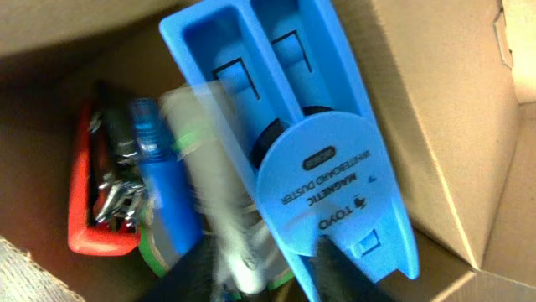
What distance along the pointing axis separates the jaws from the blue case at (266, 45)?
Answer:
19 mm
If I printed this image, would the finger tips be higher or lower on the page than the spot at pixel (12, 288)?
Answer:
higher
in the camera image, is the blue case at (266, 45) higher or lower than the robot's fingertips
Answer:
higher
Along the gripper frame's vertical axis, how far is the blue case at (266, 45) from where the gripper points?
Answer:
up by 65 mm
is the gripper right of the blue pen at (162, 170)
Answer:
yes
